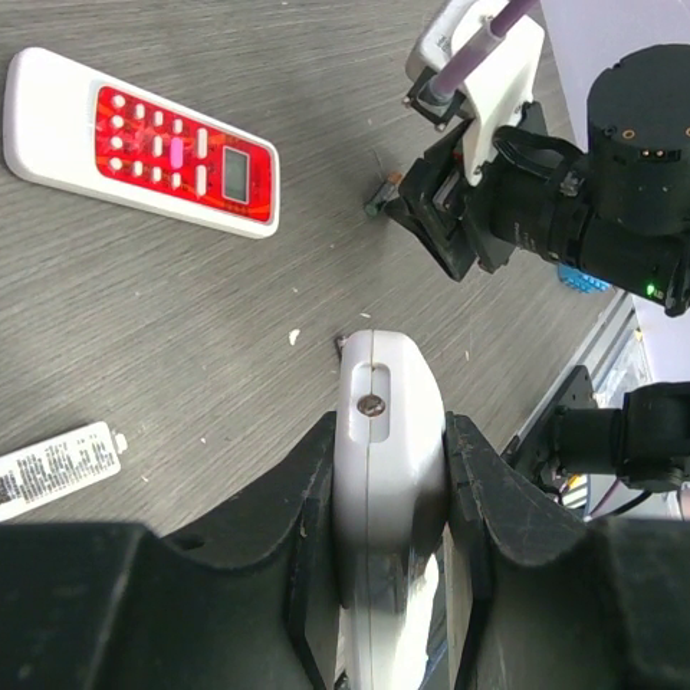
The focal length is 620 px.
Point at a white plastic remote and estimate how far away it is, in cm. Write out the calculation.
Location: (102, 140)
Endpoints: (5, 104), (278, 195)
Size in pixels = sqrt((278 - 5)^2 + (195 - 104)^2) = 288 px
Actual size: about 13.1 cm
Depth = focal length * actual size / size in pixels = 620 * 13.1 / 288 = 28.2 cm
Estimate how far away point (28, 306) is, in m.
0.252
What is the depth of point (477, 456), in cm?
11.0
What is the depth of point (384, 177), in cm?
44.3
